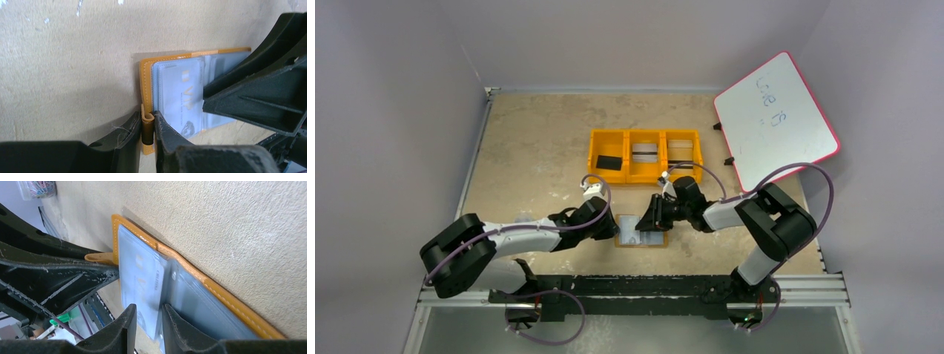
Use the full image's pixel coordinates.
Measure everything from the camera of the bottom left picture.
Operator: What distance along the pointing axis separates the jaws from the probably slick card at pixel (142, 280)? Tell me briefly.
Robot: I'd say 16 mm.
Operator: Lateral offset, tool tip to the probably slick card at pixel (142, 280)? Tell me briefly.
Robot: Just about 6 mm left.
